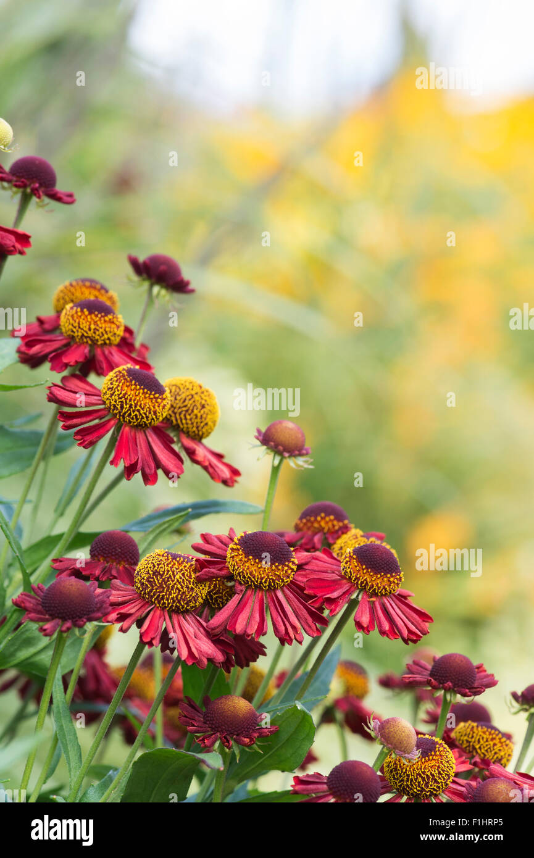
Input: For the log: distance between the green leaf at (192,512) and the pollen-covered disc florets at (169,582)?
(A) 7.0 cm
(B) 1.7 cm
(C) 3.4 cm
Output: A
Input: Is the pollen-covered disc florets at (169,582) located more distant from the camera compared to the green leaf at (192,512)?
(A) No
(B) Yes
Output: A
Input: what is distance of the daisy-like flower at (126,415) to the camera
(A) 34.9 cm
(B) 17.6 cm
Output: A
Input: I'm trying to figure out how much farther back point (79,333) is than point (49,621). Any idea?
(A) 12.4 cm
(B) 7.2 cm
Output: B
Input: the depth at point (184,400)?
(A) 38.5 cm
(B) 22.1 cm
Output: A
Input: How far from the camera would you say point (337,565) is?
(A) 34.5 cm
(B) 22.2 cm
(C) 14.3 cm
Output: A
